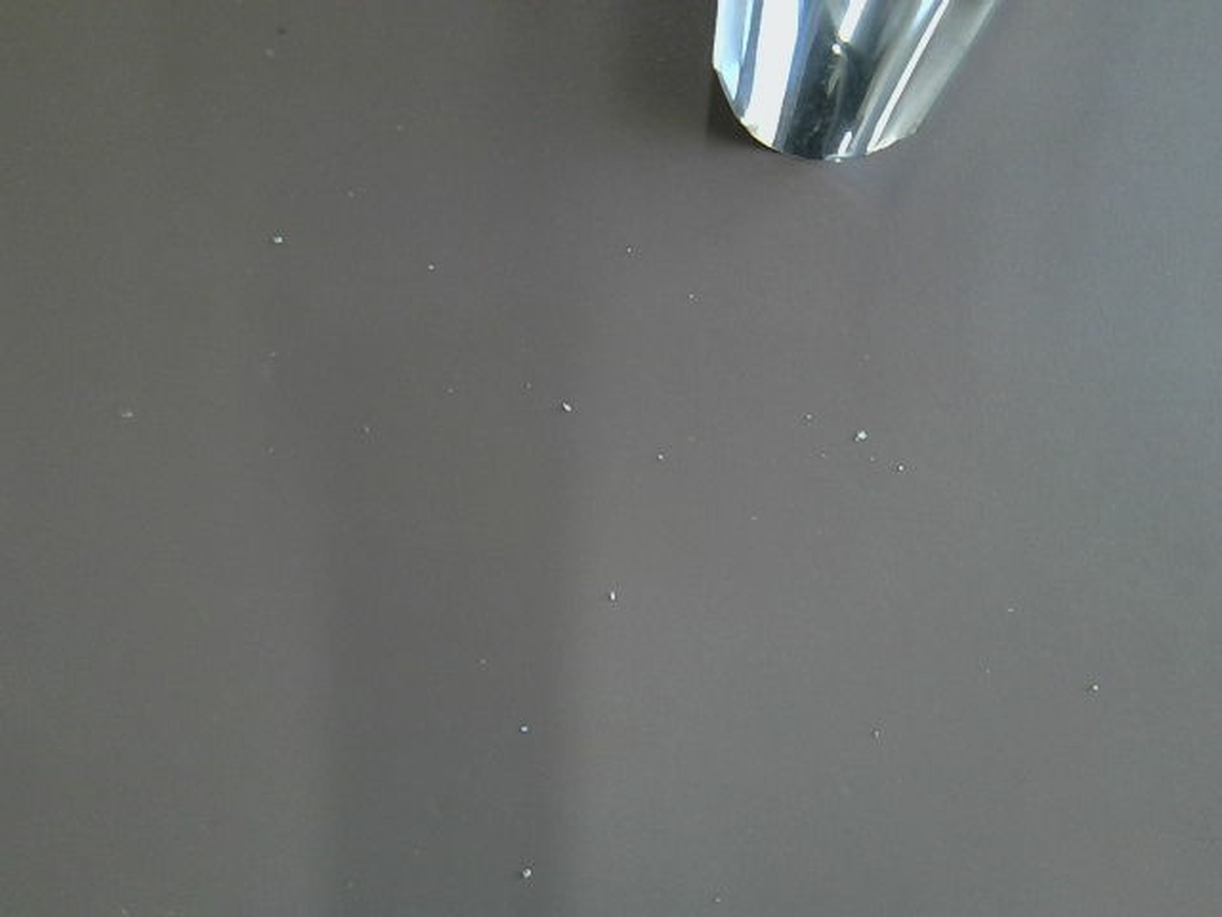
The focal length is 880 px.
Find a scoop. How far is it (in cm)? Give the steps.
Pixel: (841, 65)
Edges: (718, 80), (948, 80)
Apparent span = 948 - 718 = 230 px
Physical span ≈ 7.1 cm
Depth = focal length * physical span / apparent span = 880 * 7.1 / 230 = 27.2 cm
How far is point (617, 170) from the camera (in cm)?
30.2
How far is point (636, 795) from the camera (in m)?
0.326
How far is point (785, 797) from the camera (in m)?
0.322
